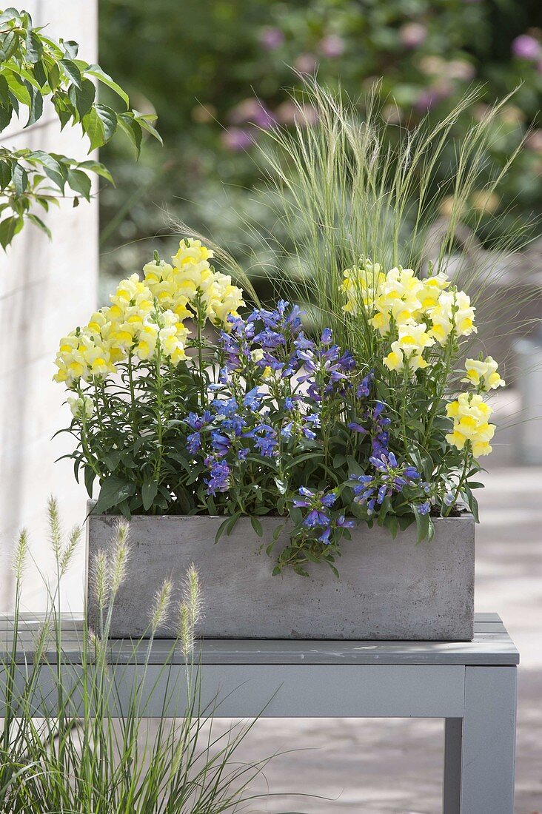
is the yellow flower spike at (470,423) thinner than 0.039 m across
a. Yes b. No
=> b
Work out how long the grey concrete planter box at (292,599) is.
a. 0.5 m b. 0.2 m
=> a
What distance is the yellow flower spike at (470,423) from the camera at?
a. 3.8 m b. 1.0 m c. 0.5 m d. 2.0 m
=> d
